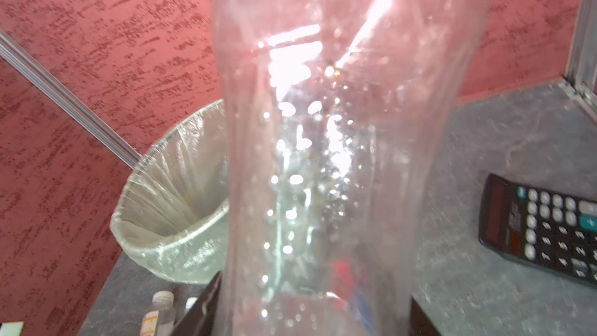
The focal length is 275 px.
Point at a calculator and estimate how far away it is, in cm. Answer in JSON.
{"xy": [547, 230], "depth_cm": 38.4}
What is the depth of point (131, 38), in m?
0.633
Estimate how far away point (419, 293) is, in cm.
42.0
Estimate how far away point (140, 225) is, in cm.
39.0
